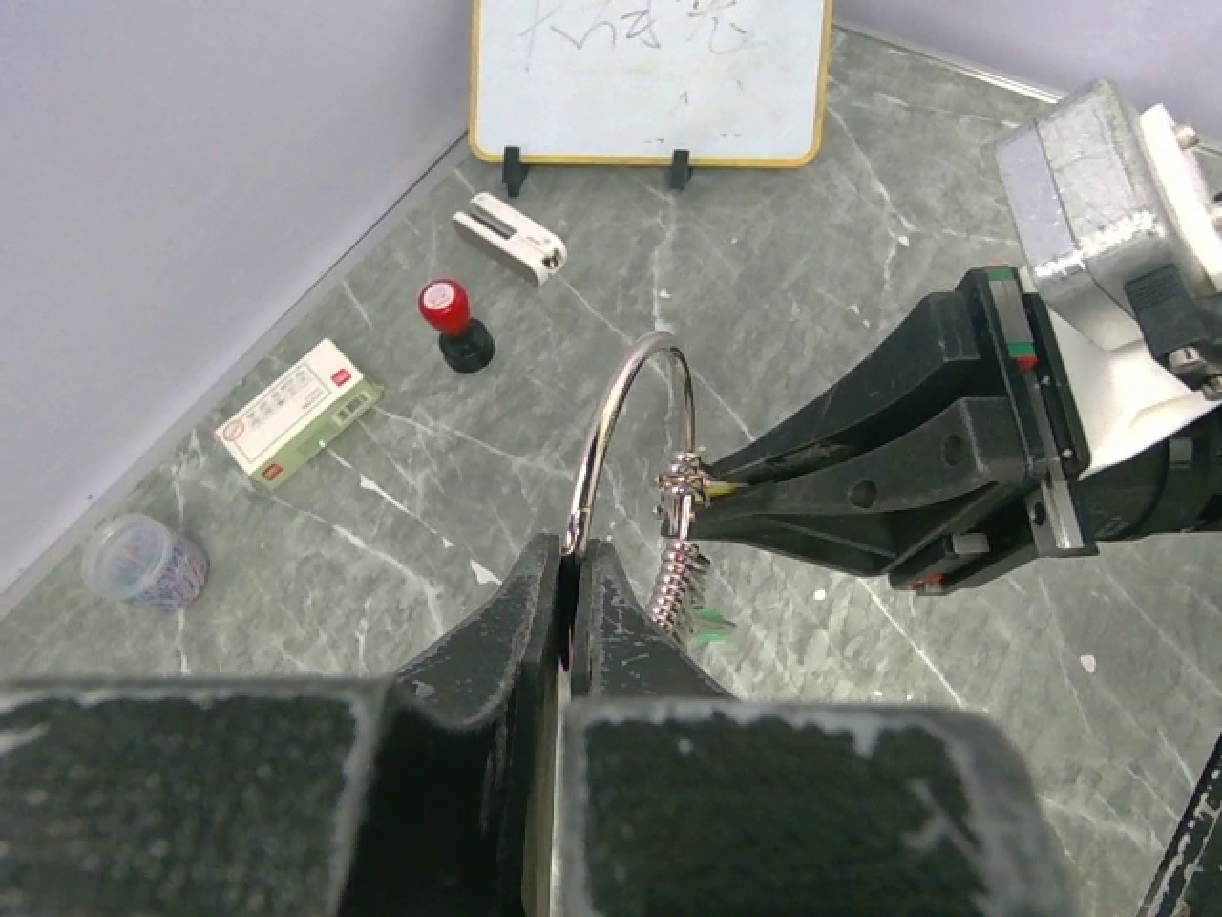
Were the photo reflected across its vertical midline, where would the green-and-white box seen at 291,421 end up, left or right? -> right
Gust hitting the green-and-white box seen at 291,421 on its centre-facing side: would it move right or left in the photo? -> left
